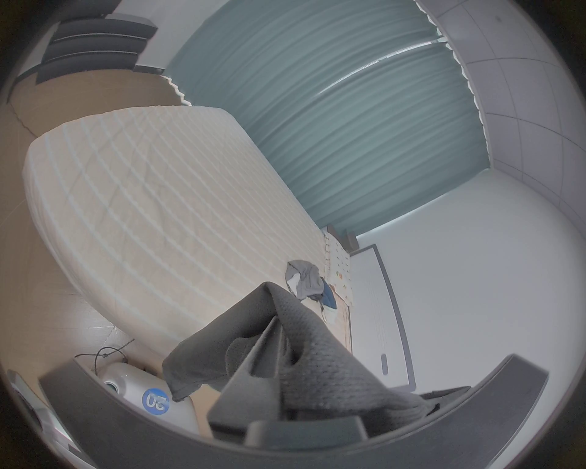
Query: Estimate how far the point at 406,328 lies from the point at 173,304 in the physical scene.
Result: ~137.4 centimetres
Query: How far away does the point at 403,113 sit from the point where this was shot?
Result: ~114.3 centimetres
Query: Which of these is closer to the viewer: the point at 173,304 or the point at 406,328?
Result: the point at 173,304
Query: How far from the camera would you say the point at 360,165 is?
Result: ~155.0 centimetres
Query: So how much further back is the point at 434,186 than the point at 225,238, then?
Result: ~86.7 centimetres
